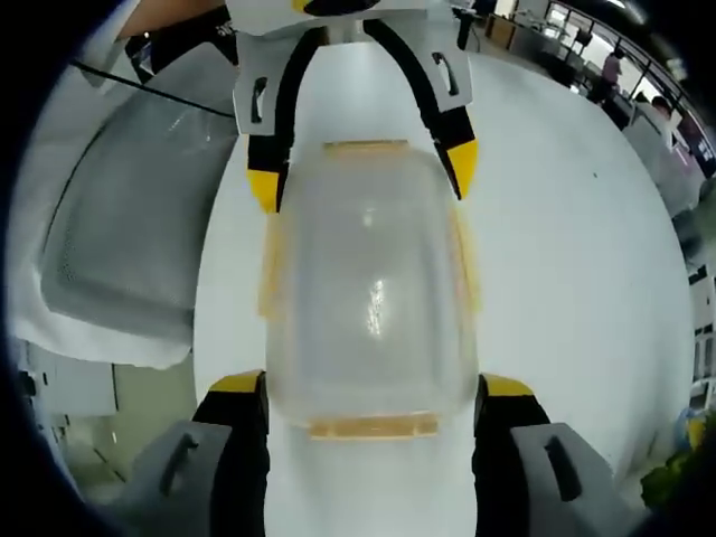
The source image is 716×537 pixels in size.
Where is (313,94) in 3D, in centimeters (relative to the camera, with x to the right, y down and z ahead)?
(-8.6, -28.6, 29.4)

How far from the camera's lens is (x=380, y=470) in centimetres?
14.1

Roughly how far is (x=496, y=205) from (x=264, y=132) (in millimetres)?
222

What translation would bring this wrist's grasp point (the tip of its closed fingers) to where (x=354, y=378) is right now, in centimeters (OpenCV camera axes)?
(-2.0, 1.0, 0.9)

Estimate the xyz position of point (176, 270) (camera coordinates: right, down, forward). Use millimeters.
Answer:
(-199, -3, 188)

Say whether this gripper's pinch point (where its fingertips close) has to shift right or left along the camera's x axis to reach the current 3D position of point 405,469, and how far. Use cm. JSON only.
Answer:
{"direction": "right", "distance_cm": 1.9}

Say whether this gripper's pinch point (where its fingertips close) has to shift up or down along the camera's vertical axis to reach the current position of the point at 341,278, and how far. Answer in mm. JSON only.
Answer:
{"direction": "up", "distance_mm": 52}

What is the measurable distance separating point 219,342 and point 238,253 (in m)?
0.087

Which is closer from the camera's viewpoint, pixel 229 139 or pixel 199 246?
pixel 199 246

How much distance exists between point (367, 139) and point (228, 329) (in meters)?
0.251

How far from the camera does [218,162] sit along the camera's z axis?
10.33 inches

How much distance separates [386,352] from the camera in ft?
0.461

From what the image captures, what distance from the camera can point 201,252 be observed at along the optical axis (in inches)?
8.78

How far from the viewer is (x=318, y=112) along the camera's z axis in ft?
0.896

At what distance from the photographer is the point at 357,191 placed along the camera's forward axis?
0.547 feet

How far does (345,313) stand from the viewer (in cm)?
14.9

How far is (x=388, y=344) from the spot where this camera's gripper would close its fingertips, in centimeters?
1.8

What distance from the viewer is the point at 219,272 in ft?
0.651

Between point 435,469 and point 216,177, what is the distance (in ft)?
1.356

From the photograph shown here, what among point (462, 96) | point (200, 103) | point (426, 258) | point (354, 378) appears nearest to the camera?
point (462, 96)

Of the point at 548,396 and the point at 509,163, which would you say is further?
the point at 509,163

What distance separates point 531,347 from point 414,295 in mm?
131

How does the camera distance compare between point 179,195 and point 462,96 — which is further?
point 179,195

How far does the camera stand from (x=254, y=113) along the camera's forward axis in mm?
96

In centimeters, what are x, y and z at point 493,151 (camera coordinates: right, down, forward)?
(16.2, -15.6, 24.5)

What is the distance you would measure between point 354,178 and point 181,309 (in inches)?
8.10

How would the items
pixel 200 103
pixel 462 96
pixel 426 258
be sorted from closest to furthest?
pixel 462 96 → pixel 426 258 → pixel 200 103
